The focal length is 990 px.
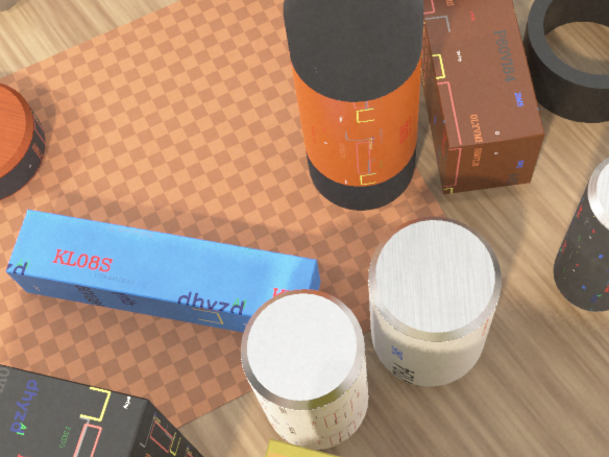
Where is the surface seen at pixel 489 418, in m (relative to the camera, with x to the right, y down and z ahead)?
(0.117, 0.120, 0.624)

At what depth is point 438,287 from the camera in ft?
1.784

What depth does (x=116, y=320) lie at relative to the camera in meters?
0.668

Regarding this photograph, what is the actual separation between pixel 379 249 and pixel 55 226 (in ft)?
0.737

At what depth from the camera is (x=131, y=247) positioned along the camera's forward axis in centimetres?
64.1

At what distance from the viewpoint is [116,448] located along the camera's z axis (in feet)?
1.401

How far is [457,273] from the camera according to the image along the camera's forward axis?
54.6cm

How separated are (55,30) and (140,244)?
0.220 m

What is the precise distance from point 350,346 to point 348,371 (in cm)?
1.3

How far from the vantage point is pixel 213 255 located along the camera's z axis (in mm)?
635

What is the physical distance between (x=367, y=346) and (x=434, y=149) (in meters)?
0.152

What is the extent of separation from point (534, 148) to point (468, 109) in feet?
0.166

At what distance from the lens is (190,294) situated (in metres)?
0.626

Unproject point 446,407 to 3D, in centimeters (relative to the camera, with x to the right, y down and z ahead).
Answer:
(9.0, 11.4, 62.9)

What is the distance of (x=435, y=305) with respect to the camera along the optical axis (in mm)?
540

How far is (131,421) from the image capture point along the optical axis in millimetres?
431

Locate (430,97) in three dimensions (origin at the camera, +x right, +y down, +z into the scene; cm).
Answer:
(8.7, -9.1, 68.2)
